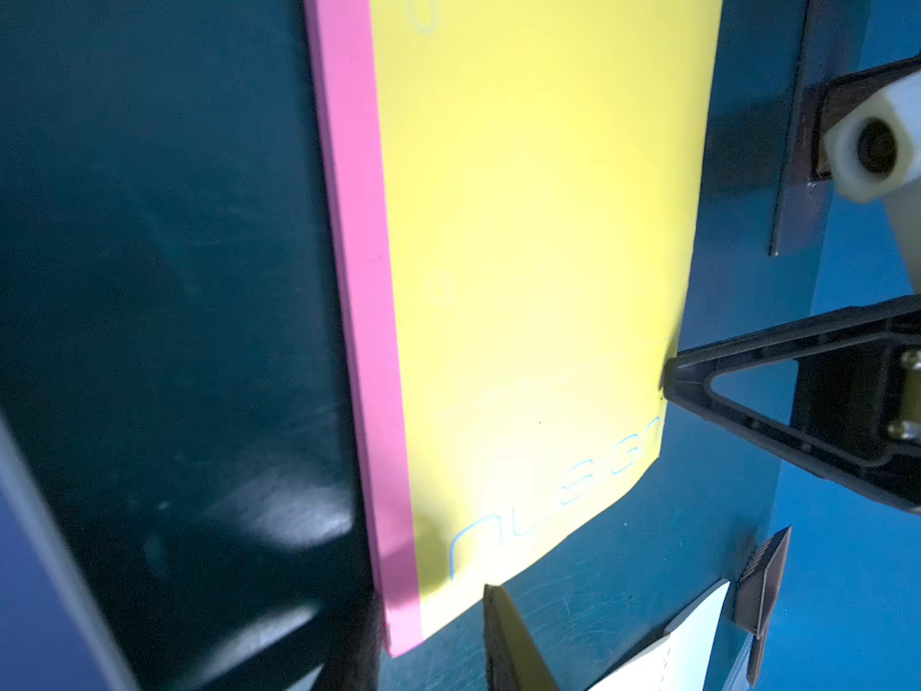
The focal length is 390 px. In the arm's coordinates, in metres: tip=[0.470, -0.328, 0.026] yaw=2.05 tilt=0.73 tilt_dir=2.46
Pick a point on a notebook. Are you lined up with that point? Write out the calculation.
Notebook: pixel (535, 239)
Spot straight below the gripper: (425, 575)
Error right in the picture ≈ 0.032 m
Error up in the picture ≈ 0.078 m
Picture right, in the arm's axes = (cos(yaw), sin(yaw)) = (cos(2.05), sin(2.05)) = (-0.461, 0.887)
Picture up, in the arm's axes = (-sin(yaw), cos(yaw)) = (-0.887, -0.461)
Move = error right × picture right + error up × picture up = 0.032 × (-0.461, 0.887) + 0.078 × (-0.887, -0.461) = (-0.084, -0.008) m
Target = tip + move = (0.470, -0.328) + (-0.084, -0.008) = (0.386, -0.336) m
Length of the move = √((-0.084)² + (-0.008)²) = 0.084 m
Lined up (within 0.02 m)? 0.084 ≥ 0.02, so no
